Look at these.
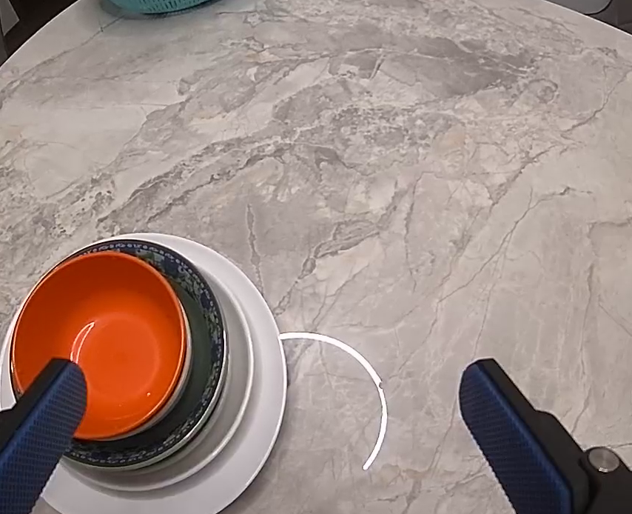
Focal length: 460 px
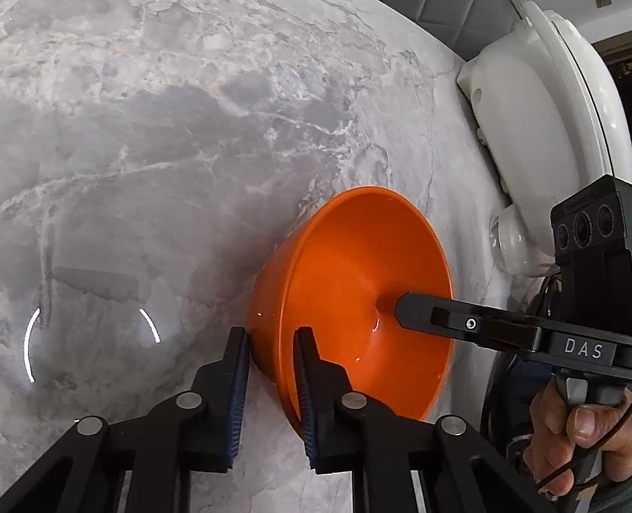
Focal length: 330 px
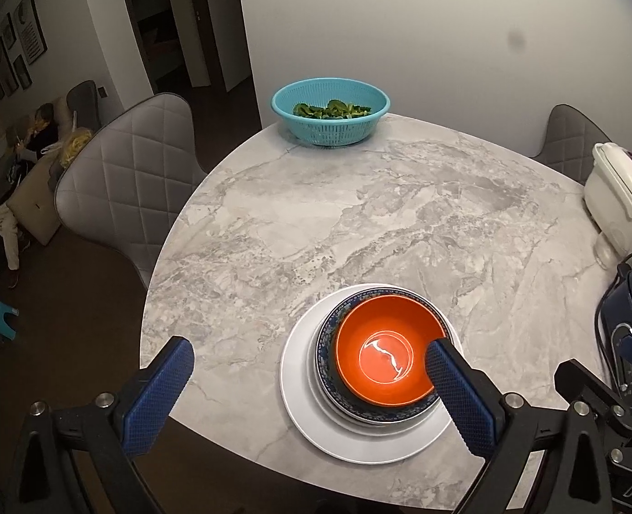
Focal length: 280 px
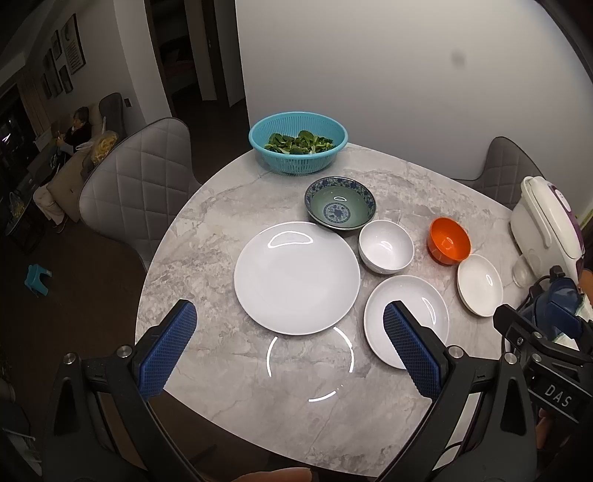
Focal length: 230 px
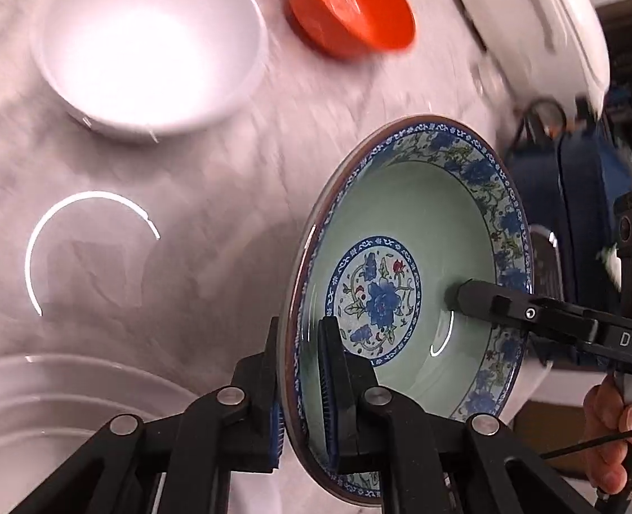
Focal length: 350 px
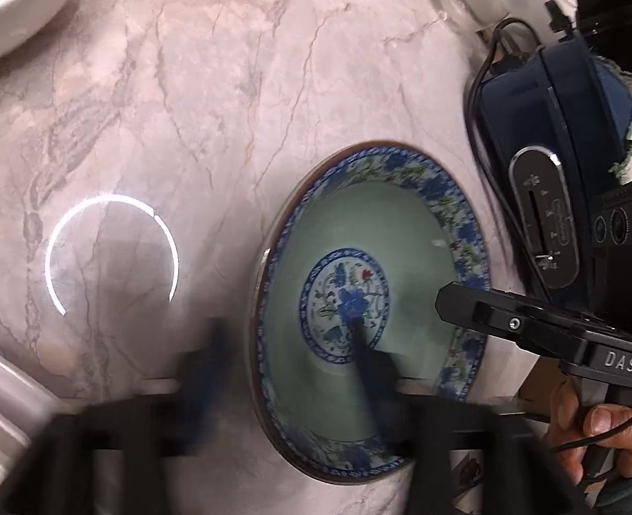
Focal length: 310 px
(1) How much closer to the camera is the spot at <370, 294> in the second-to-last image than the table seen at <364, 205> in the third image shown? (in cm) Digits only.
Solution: 32.3
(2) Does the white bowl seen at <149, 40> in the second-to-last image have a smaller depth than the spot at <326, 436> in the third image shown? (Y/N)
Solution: Y
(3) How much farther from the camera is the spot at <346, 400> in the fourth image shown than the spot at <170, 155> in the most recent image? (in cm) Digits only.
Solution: 16.9
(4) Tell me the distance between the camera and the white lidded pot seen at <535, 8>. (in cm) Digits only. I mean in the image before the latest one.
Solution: 30.6
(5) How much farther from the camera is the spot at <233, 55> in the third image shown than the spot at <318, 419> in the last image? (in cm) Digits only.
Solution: 209.9
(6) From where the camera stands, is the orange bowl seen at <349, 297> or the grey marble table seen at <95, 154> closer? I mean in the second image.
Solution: grey marble table
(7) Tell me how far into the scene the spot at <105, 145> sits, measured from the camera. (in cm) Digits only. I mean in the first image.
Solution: 40.6
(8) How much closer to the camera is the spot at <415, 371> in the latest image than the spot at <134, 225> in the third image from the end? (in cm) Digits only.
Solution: 46.0
